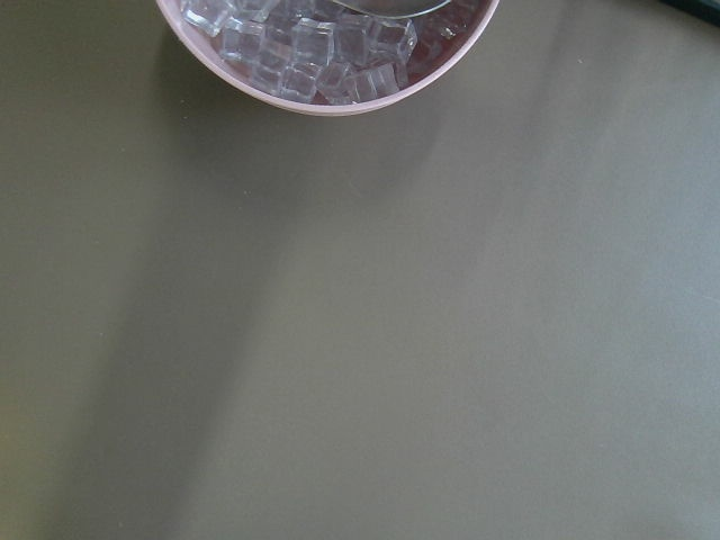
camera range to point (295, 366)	37.9 cm
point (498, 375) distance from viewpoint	38.5 cm
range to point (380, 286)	38.0 cm
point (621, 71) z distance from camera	38.4 cm
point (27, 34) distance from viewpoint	36.4 cm
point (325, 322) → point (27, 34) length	29.2 cm
